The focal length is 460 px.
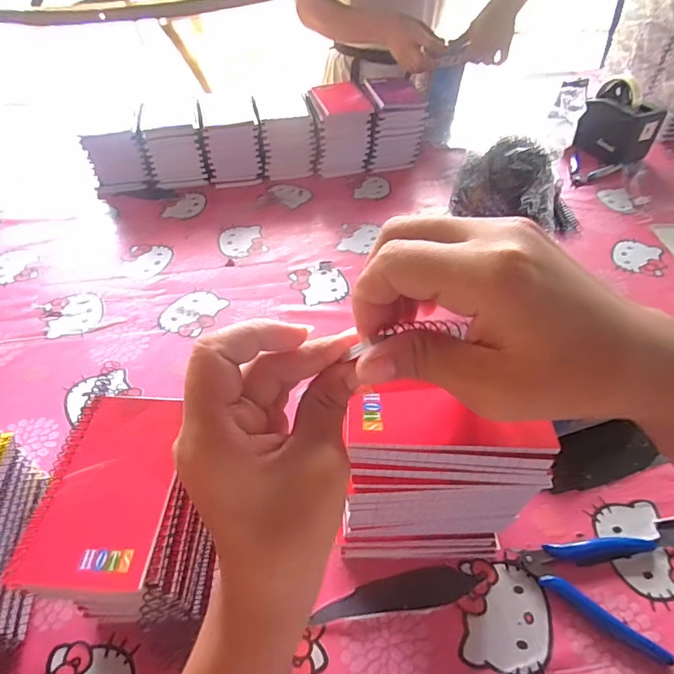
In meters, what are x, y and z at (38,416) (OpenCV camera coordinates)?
(-0.314, 0.083, 0.483)

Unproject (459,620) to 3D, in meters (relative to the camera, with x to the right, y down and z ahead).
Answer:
(0.095, 0.220, 0.355)

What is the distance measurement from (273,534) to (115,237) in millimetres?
662

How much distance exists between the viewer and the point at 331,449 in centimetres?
18.9

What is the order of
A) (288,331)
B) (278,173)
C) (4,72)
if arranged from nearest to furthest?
(288,331) → (278,173) → (4,72)

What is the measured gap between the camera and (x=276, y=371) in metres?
0.195

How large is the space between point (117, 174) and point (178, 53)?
0.995 meters

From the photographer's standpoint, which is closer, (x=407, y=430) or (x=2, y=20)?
(x=407, y=430)

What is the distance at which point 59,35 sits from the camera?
1.477 m

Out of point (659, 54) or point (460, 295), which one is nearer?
point (460, 295)

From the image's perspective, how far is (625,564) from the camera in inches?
15.06

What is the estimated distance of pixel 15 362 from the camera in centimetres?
53.7

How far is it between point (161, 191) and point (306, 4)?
609 mm

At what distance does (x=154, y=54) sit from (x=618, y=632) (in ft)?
5.989

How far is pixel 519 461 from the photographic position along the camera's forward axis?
0.939ft

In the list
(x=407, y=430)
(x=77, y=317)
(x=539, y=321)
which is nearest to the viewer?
(x=539, y=321)

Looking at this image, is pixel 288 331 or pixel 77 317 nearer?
pixel 288 331

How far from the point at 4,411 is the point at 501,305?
1.762 ft

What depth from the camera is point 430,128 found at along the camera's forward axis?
1041 mm

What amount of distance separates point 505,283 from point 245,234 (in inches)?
23.89

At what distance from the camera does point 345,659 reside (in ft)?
1.118

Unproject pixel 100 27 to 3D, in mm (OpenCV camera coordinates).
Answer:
(-743, -975, 1443)

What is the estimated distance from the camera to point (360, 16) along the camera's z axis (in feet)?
3.544
